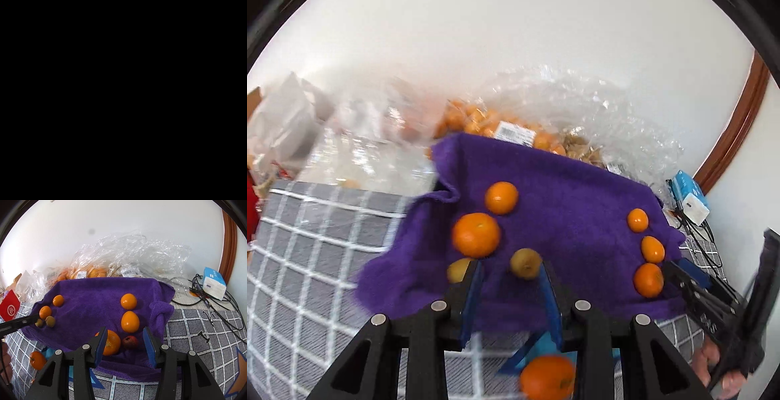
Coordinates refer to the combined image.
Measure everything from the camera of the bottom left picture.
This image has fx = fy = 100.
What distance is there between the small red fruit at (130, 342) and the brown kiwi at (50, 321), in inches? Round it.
7 inches
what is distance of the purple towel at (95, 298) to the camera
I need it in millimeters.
236 millimeters
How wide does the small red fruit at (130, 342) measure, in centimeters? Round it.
2 centimeters
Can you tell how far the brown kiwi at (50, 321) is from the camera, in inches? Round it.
6 inches
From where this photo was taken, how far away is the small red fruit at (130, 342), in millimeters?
130 millimeters
